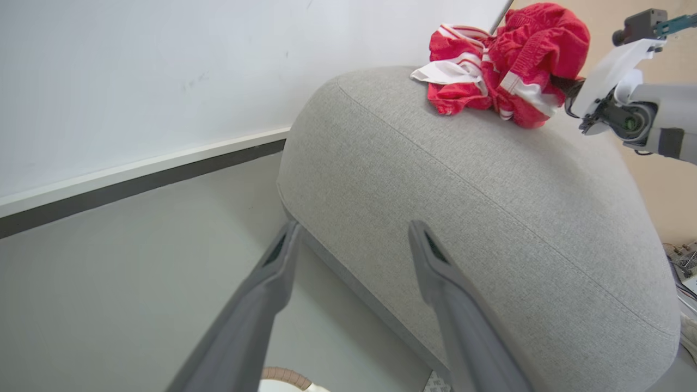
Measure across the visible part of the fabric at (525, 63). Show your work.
Real size ≈ 19.9 cm
Edge pixels: (430, 48), (578, 72)
Apparent size = √((578 − 430)² + (72 − 48)²) = 150 px
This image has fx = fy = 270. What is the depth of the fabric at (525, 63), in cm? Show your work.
Depth = focal length × real size / apparent size = 270 × 19.9 / 150 = 35.8 cm
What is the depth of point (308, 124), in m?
0.378
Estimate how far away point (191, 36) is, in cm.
39.8
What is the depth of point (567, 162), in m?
0.351
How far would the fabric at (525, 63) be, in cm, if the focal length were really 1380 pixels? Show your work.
Depth = focal length × real size / apparent size = 1380 × 19.9 / 150 = 183.1 cm
